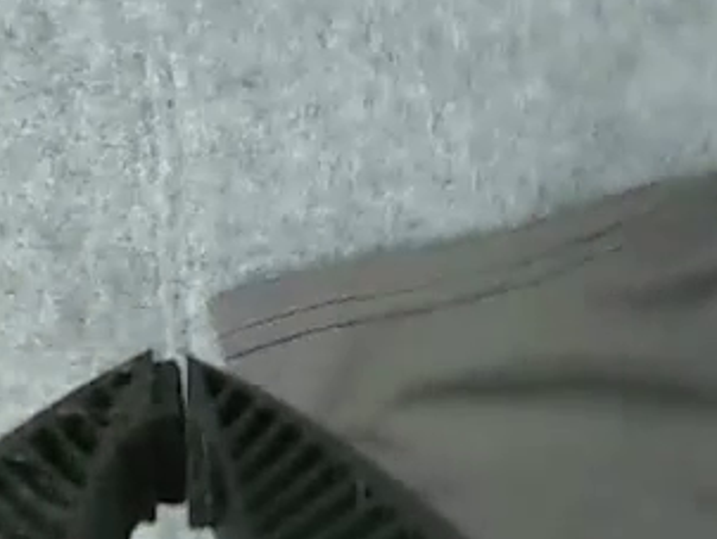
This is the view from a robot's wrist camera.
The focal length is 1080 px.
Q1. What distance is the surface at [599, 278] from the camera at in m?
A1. 0.312 m.

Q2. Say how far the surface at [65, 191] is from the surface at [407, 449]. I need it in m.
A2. 0.120 m.

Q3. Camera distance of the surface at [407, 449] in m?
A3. 0.294 m.

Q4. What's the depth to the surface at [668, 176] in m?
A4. 0.335 m.

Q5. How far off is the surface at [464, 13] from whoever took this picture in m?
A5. 0.326 m.

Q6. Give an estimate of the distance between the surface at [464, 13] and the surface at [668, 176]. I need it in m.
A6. 0.078 m.

